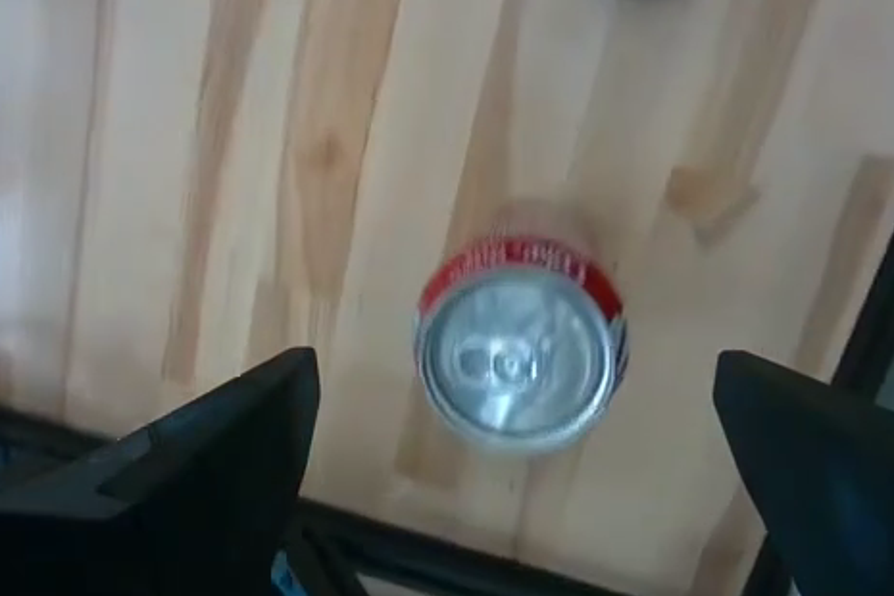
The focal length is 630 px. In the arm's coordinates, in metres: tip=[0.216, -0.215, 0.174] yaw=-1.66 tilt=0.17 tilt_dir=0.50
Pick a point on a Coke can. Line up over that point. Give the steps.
Coke can: pixel (521, 322)
Going straight down, the gripper lands at: (521, 292)
Offset right in the picture: about 0.001 m
Offset up in the picture: about -0.008 m
Picture right, in the arm's axes = (cos(yaw), sin(yaw)) = (cos(-1.66), sin(-1.66)) = (-0.089, -0.996)
Picture up, in the arm's axes = (-sin(yaw), cos(yaw)) = (0.996, -0.089)
Move = offset right * picture right + offset up * picture up = 0.001 * (-0.089, -0.996) + (-0.008) * (0.996, -0.089) = (-0.008, 0.000) m
Goal = tip + move = (0.216, -0.215) + (-0.008, 0.000) = (0.208, -0.215) m
Length of the move = sqrt((-0.008)^2 + 0.000^2) = 0.008 m
Lined up before moving (within 0.02 m)? 0.008 < 0.02, so yes
